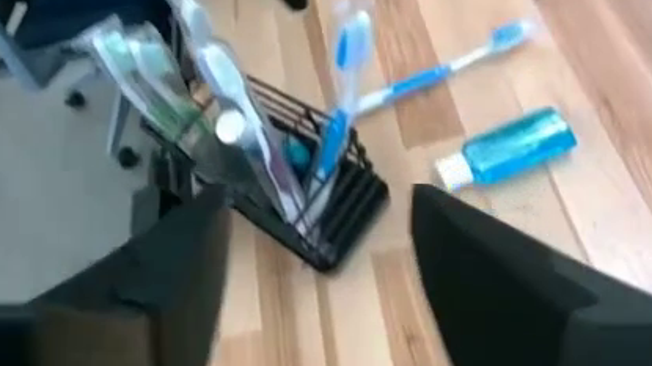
how far forward must the claw go to be level with the blue-and-white toothbrush at column 514, row 33
=> 300 millimetres
For the next grasp on the blue-and-white toothbrush at column 514, row 33, shift left or shift right?
=> right
